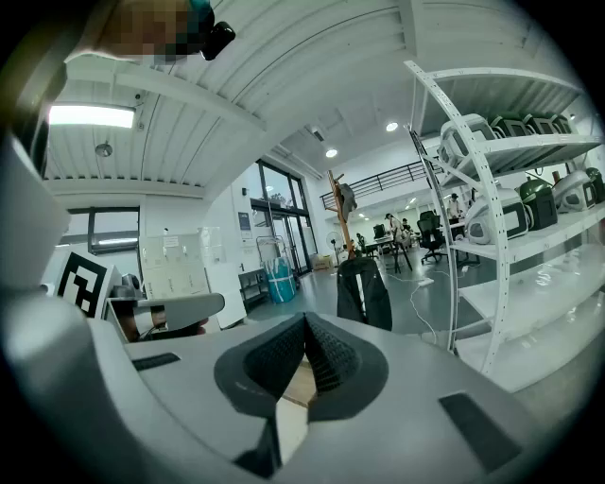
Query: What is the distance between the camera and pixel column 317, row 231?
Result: About 656.7 centimetres.
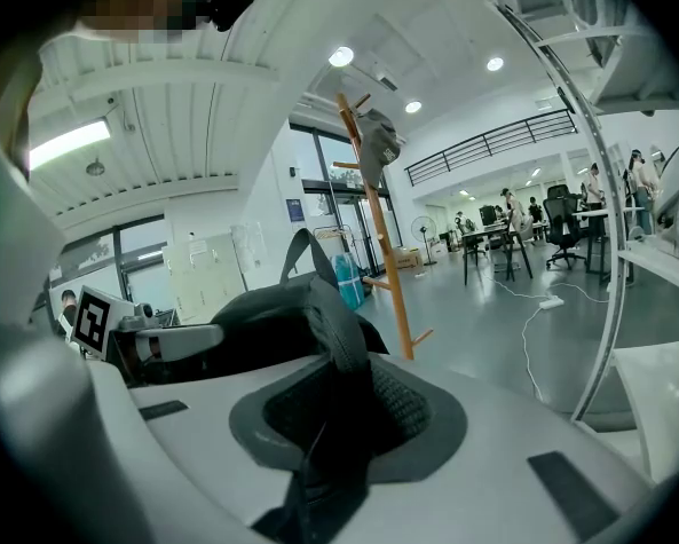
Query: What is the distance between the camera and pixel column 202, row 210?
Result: About 215.4 centimetres.
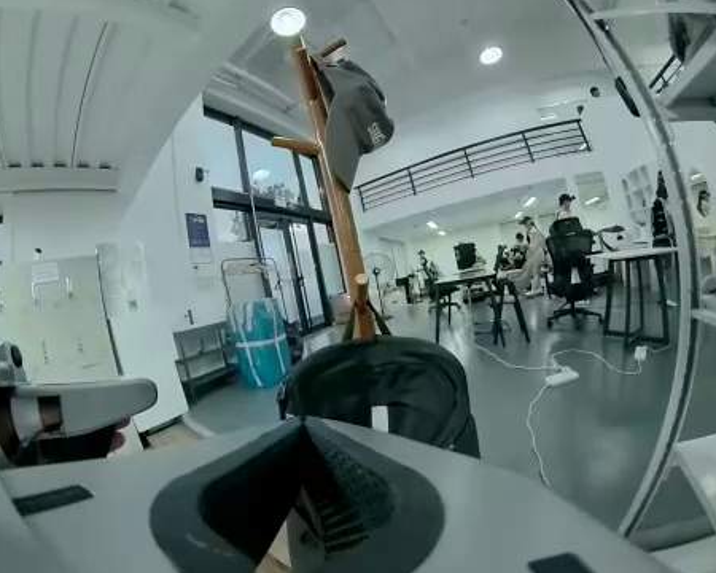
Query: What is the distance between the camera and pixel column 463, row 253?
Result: About 439.5 centimetres.
